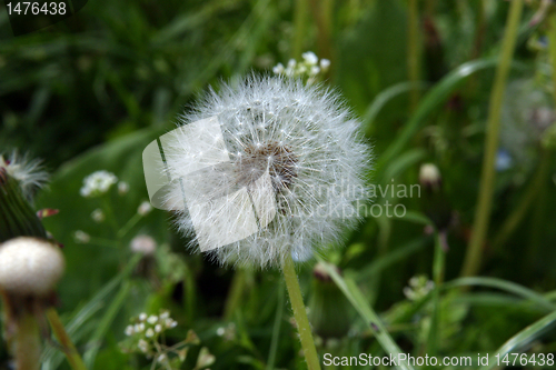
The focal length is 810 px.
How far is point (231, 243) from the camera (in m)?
0.174
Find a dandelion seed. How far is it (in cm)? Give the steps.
Pixel: (279, 156)
Edge pixels: (190, 245), (344, 107)
Apparent span = √((344 − 190)² + (245 − 107)²) = 207 px
True span ≈ 4.6 cm
Depth = focal length × true span / apparent span = 810 × 4.6 / 207 = 18.0 cm
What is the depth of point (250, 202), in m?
0.176
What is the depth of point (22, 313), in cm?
14.2
